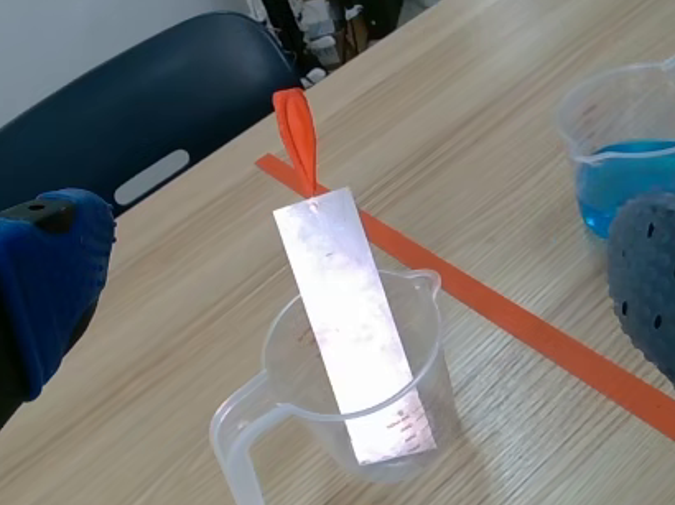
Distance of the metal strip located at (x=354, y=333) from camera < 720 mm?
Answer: Yes.
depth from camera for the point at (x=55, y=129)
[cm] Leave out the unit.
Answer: 74.2
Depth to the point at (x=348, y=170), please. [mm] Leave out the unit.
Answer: 577
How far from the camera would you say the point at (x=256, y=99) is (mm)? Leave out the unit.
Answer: 799
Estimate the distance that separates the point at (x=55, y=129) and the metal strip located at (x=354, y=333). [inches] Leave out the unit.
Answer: 21.8
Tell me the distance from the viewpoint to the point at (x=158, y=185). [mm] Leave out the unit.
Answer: 819
